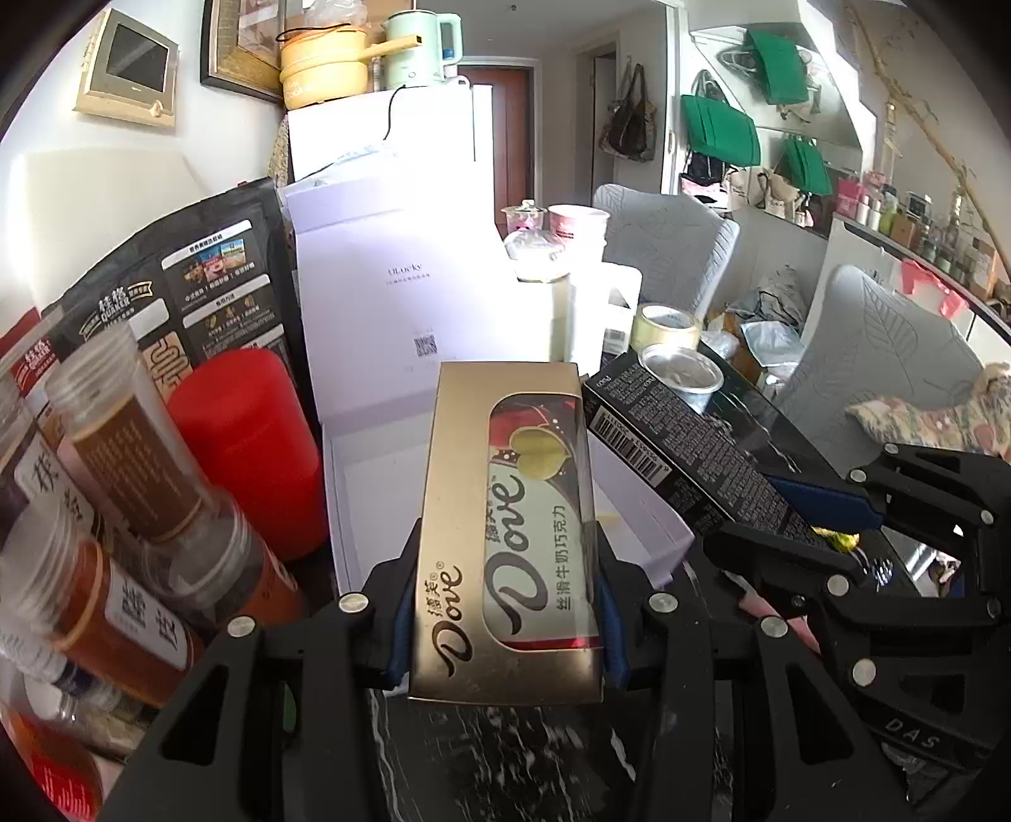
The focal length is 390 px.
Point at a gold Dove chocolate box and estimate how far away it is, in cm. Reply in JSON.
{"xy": [506, 525], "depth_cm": 9.1}
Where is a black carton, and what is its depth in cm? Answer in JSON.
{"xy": [670, 443], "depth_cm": 11.5}
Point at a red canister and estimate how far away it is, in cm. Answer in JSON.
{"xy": [244, 437], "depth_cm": 19.8}
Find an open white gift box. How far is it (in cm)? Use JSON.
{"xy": [373, 481], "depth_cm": 33.8}
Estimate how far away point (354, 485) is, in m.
0.334
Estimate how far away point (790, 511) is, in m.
0.107
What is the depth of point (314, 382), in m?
0.318
